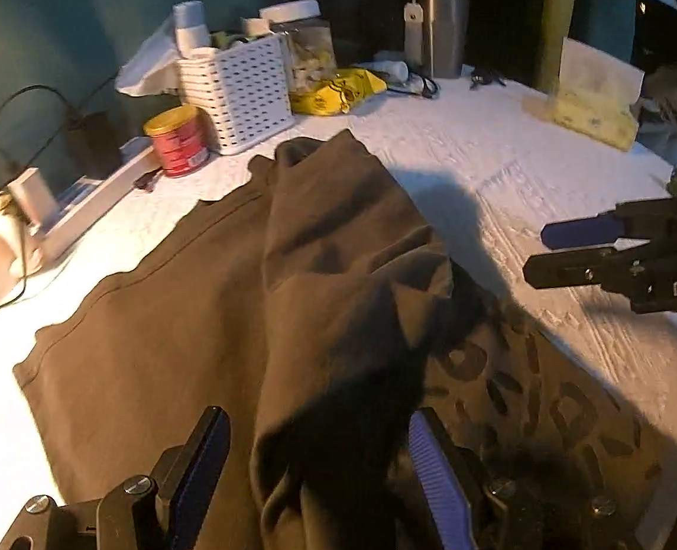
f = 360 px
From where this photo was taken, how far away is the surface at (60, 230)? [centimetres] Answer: 27.3 cm.
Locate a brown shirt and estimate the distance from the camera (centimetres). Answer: (180, 315), 19.3 cm
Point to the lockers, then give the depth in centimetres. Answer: I don't see the lockers anywhere in the frame.
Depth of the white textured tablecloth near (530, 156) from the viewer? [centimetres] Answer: 33.3 cm.
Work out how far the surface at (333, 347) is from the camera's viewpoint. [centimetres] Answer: 14.8 cm.
